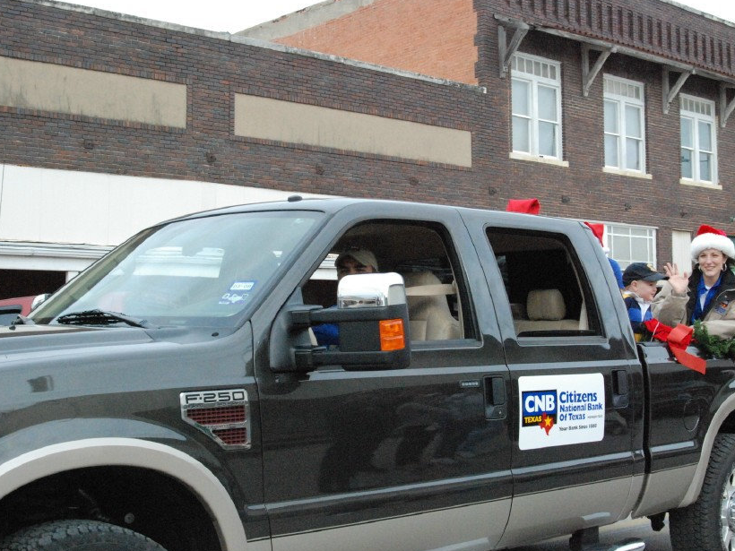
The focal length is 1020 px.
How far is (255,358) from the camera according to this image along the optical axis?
11.7ft

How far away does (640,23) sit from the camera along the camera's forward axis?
2477cm

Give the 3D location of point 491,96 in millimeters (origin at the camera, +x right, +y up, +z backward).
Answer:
(2652, 3829, -21845)

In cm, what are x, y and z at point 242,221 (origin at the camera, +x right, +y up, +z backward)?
(-52, 22, -427)

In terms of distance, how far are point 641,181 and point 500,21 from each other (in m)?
5.90

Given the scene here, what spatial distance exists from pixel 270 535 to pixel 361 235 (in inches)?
55.1

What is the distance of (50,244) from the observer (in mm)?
15882

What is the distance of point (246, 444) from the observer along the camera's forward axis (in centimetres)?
346

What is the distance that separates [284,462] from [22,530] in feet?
2.91

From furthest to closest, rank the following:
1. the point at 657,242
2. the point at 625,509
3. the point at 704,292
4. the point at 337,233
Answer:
the point at 657,242 > the point at 704,292 > the point at 625,509 > the point at 337,233

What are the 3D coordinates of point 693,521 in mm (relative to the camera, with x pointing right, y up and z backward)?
(1777, -1344, -5539)

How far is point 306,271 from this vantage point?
3821 mm

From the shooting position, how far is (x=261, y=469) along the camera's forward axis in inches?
138

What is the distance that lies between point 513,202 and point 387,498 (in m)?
2.14

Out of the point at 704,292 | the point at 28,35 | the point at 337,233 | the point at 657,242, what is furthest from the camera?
the point at 657,242

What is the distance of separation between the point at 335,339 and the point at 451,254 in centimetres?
68

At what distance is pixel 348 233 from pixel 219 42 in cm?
1434

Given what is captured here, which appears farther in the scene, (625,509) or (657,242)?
(657,242)

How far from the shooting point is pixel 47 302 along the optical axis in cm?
451

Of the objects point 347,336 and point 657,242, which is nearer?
point 347,336

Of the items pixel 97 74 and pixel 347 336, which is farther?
pixel 97 74

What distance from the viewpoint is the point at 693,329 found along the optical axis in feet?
18.1

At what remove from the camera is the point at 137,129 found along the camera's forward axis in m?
16.8
